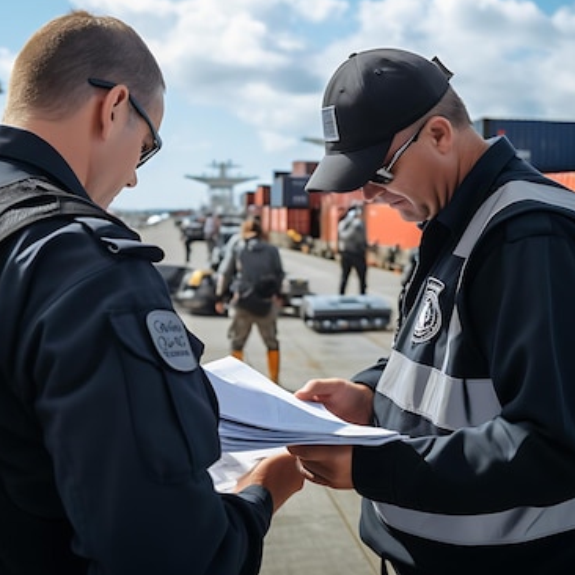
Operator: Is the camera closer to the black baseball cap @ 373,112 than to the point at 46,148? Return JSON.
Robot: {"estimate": false}
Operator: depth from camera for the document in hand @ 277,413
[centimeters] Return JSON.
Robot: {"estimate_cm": 140.0}
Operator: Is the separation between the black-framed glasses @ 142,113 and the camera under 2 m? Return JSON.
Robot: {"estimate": true}
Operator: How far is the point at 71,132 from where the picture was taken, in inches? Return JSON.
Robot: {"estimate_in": 47.3}
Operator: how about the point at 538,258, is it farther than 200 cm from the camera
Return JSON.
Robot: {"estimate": false}
